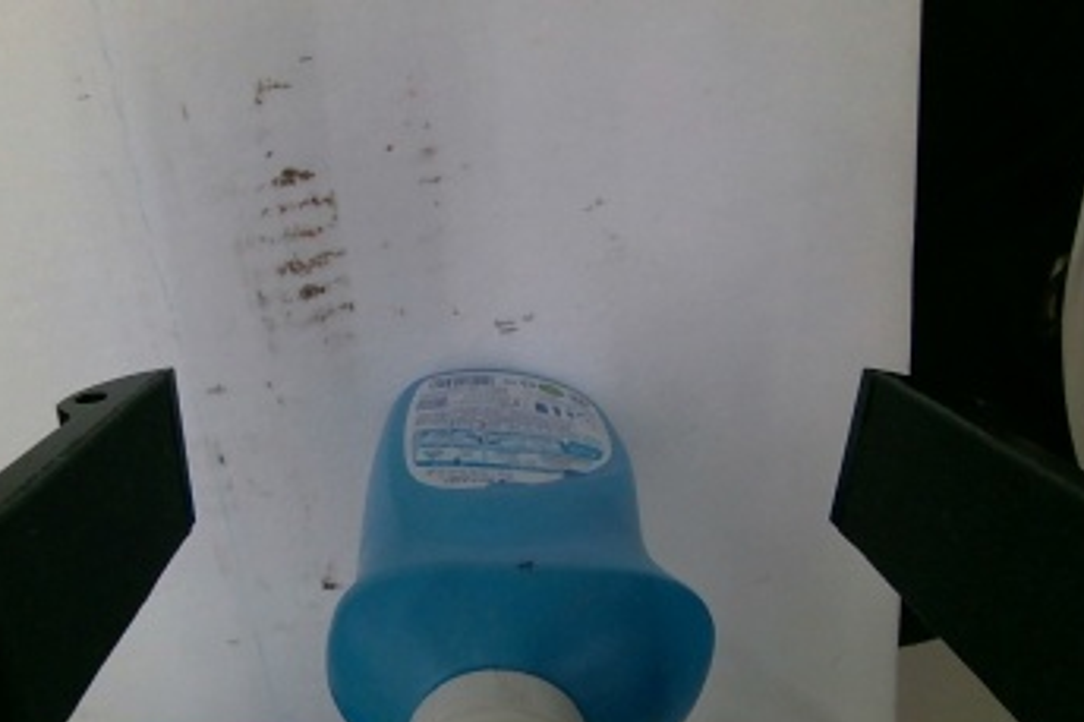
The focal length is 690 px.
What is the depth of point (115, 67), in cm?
25.9
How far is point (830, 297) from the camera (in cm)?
27.3
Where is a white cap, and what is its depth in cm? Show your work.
Location: (493, 714)
Endpoints: (417, 714), (578, 714)
Apparent size = 578 − 417 = 161 px
Physical size ≈ 2.7 cm
Distance from the camera = focal length × physical size ÷ apparent size = 690 × 2.7 ÷ 161 = 11.6 cm
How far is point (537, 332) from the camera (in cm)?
28.1
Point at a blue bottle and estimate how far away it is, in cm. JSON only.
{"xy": [521, 641], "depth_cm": 12.5}
